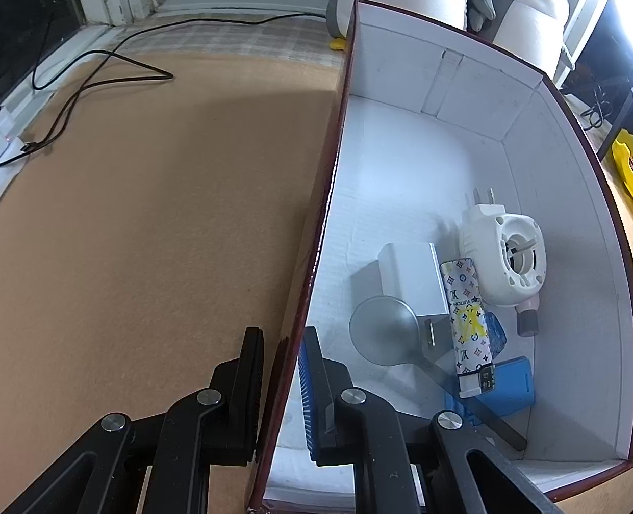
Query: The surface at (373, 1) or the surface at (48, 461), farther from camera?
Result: The surface at (373, 1) is more distant.
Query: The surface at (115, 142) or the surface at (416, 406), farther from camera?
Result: The surface at (115, 142) is more distant.
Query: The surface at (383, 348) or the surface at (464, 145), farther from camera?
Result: The surface at (464, 145) is more distant.
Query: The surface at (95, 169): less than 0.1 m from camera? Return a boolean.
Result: false
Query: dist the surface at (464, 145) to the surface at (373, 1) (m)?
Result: Around 0.159 m.
